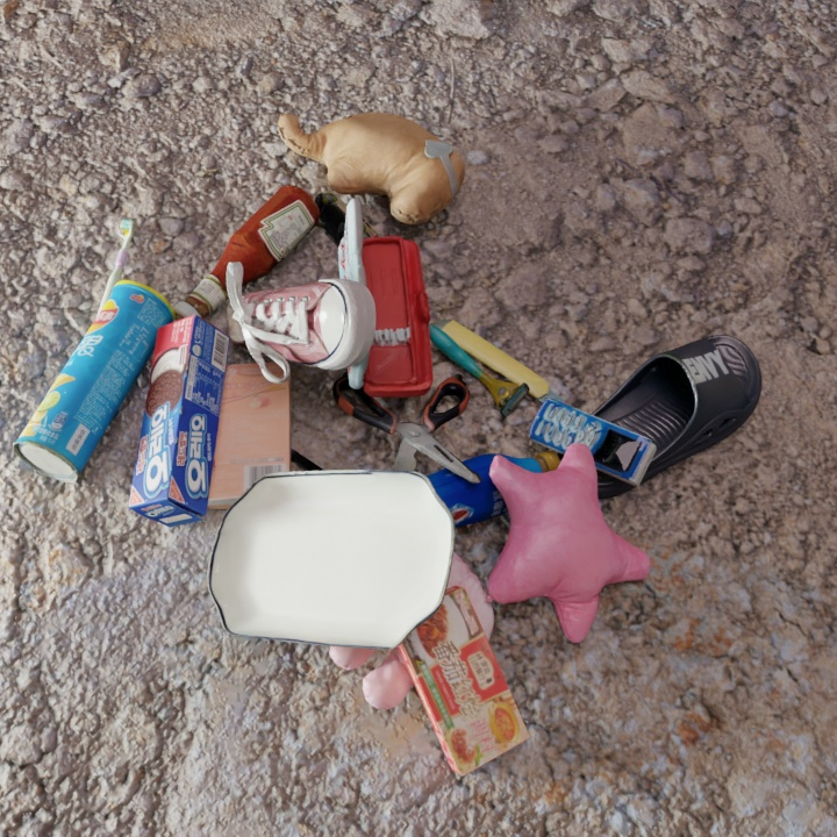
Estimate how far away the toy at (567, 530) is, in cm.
102.8
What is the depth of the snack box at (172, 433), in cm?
106.5
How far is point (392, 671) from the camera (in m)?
0.972
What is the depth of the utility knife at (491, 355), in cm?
117.0
